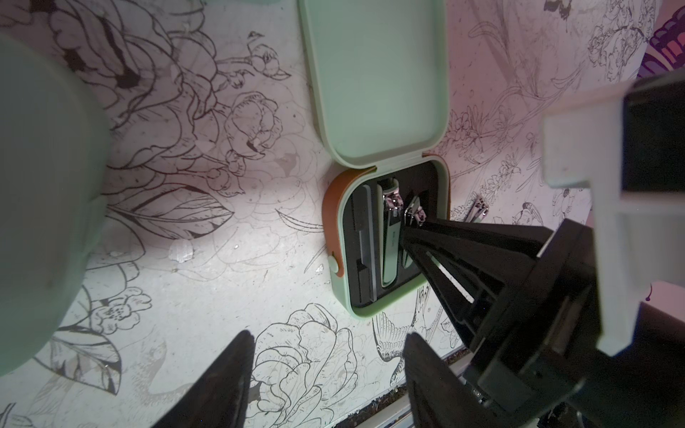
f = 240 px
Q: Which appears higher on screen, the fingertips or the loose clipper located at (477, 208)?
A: the loose clipper located at (477, 208)
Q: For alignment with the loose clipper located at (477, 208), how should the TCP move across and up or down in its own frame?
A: 0.159 m to the right, 0.027 m down
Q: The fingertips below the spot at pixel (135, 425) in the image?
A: no
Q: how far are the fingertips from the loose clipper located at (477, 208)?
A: about 0.234 m
